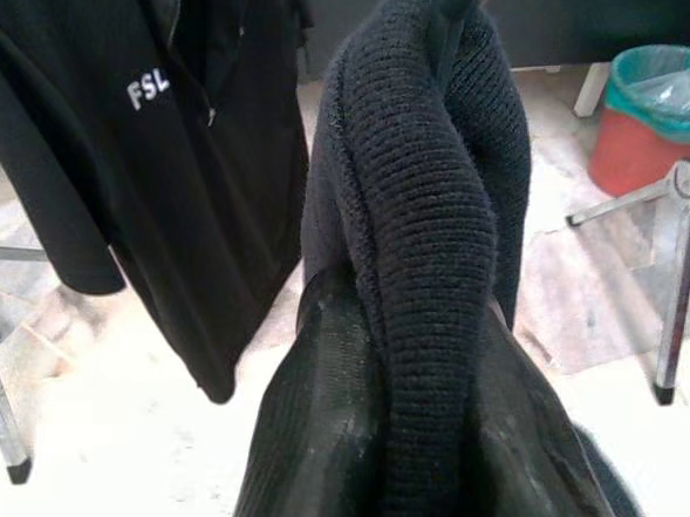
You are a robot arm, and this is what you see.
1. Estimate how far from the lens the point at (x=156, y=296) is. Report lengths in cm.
From the viewpoint of this photo, the point at (x=156, y=296) is 55 cm away.
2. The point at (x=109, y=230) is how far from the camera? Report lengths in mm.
The point at (x=109, y=230) sits 475 mm from the camera.
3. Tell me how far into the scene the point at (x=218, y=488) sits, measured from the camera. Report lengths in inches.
Relative to the camera, the point at (x=218, y=488) sits at a depth of 29 in.
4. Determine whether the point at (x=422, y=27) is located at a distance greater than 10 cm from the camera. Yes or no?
No
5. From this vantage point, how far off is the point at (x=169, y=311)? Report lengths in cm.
The range from the camera to the point at (x=169, y=311) is 57 cm.
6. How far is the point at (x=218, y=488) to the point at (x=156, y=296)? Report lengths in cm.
A string stretched from the point at (x=218, y=488) to the point at (x=156, y=296) would measure 37 cm.
